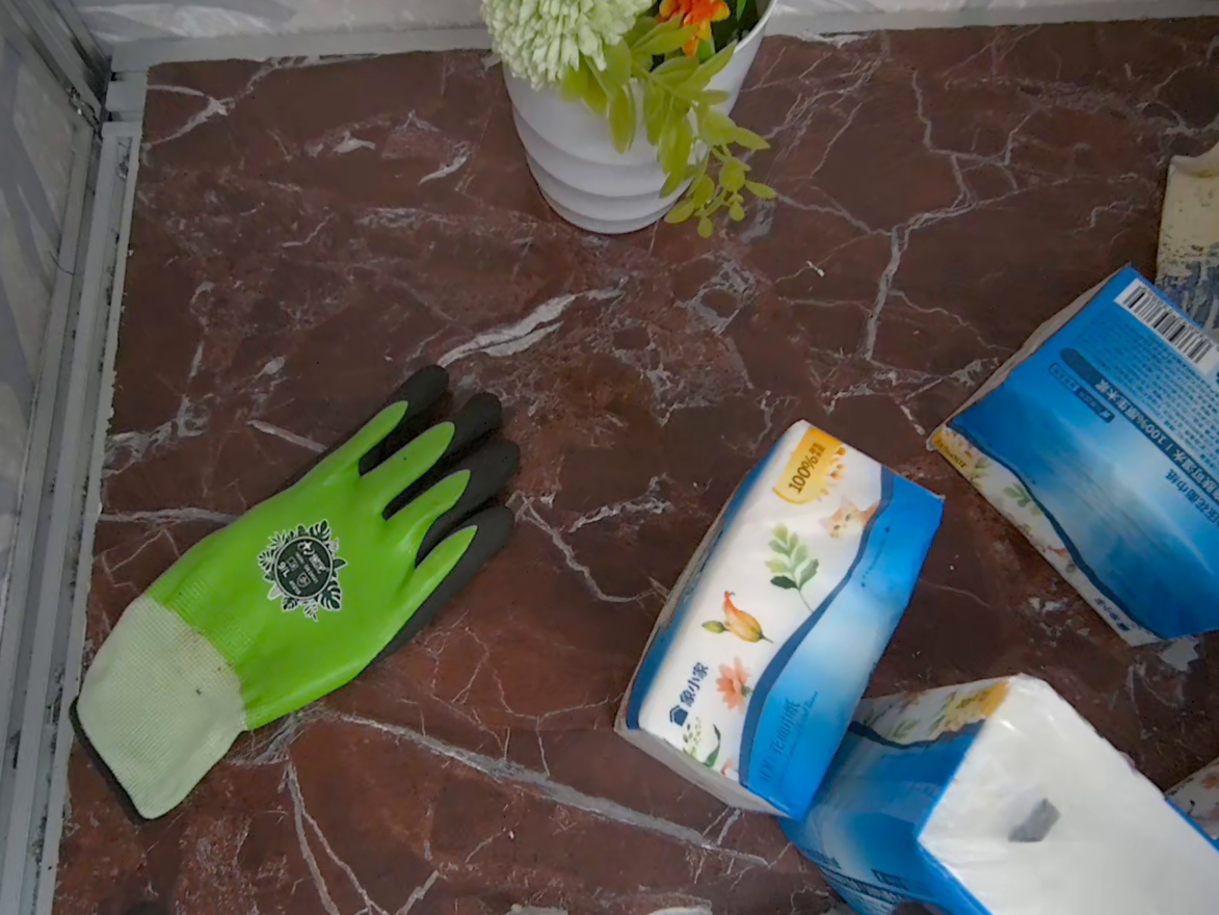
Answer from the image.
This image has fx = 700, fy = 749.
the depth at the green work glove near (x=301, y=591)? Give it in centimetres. I'd estimate 33.6 centimetres.
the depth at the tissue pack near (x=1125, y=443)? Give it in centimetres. I'd estimate 29.4 centimetres.
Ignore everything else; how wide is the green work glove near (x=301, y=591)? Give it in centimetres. I'd estimate 9.2 centimetres.
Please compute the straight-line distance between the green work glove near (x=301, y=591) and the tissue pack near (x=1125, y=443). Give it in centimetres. Just about 36.8 centimetres.
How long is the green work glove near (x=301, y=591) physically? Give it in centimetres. Around 23.0 centimetres long.
